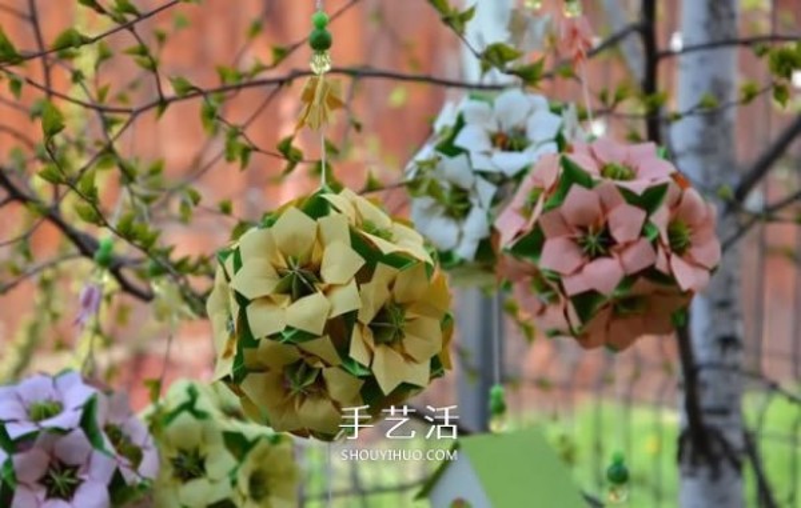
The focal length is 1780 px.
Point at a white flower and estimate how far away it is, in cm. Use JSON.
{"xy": [507, 132], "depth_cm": 107.5}
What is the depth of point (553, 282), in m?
0.987
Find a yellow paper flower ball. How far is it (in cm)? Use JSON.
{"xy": [329, 315], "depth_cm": 86.0}
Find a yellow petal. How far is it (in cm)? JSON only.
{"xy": [295, 234], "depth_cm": 88.2}
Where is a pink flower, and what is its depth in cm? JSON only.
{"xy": [594, 240], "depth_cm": 98.1}
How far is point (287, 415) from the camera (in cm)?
88.8
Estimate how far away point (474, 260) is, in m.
1.054
